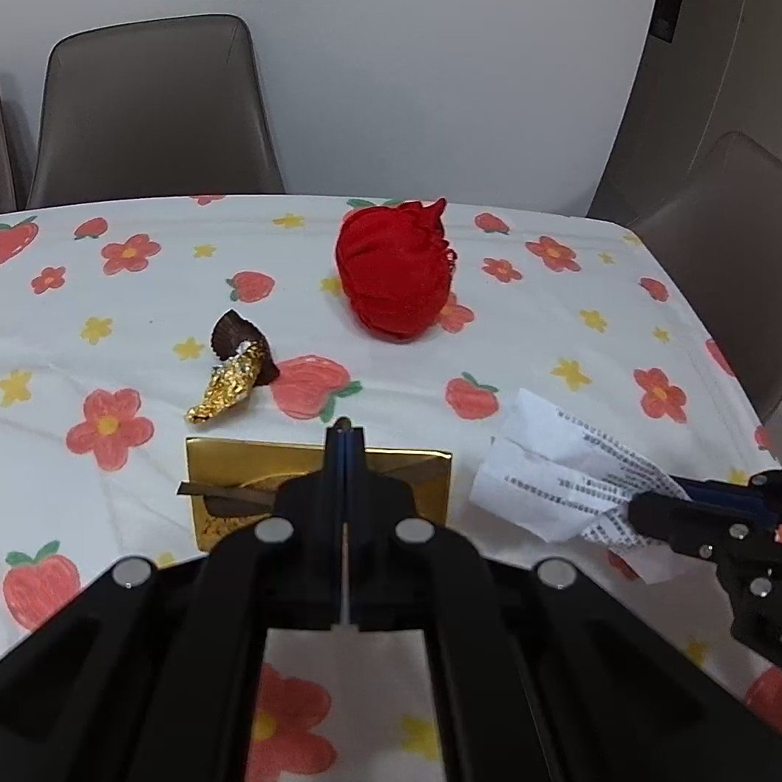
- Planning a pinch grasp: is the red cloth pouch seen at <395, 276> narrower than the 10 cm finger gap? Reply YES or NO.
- YES
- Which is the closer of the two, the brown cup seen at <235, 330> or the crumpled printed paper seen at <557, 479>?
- That would be the crumpled printed paper.
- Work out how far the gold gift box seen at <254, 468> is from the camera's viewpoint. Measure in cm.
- Somewhere near 14.9 cm.
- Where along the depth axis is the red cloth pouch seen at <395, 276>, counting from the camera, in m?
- Estimated at 0.256 m.
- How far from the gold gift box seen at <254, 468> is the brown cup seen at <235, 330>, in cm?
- 13.5 cm
